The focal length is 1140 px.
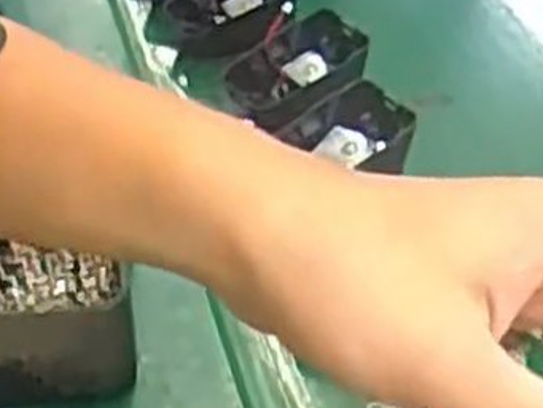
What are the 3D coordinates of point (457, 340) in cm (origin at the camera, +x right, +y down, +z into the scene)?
(4.4, 3.2, 27.0)

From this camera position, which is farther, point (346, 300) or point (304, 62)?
point (304, 62)

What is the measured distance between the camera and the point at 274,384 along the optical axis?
434 mm

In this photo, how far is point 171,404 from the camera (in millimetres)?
411

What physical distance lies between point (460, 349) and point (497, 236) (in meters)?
0.032

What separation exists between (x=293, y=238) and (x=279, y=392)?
16.4 cm

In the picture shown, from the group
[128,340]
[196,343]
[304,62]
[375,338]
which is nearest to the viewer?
[375,338]

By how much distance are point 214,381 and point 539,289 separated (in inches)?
6.56

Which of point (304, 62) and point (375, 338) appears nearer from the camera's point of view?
point (375, 338)

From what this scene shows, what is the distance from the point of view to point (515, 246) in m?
0.282

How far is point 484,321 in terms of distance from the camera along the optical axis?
10.82 inches

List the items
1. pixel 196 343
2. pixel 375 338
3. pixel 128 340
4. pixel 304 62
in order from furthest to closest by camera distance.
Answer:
pixel 304 62
pixel 196 343
pixel 128 340
pixel 375 338

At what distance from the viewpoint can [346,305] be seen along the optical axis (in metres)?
0.276

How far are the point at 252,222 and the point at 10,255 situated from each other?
209mm

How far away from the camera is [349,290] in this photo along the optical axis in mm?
277

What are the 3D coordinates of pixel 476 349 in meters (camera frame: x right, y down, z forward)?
(0.049, 0.035, 0.270)

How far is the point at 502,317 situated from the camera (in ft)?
0.922

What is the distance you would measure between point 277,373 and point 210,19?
252mm

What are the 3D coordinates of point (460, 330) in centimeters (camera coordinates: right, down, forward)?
(4.5, 3.0, 27.1)

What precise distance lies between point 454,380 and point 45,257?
9.47 inches

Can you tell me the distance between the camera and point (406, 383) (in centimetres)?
27.2

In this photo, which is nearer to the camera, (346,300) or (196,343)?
(346,300)

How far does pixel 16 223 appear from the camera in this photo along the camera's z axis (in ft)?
0.986
